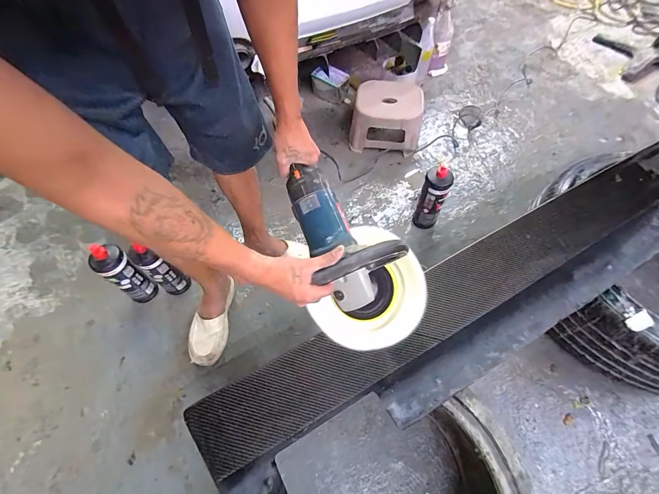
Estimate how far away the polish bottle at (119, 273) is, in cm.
93.1
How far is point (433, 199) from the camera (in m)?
1.016
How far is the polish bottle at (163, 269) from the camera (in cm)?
94.5
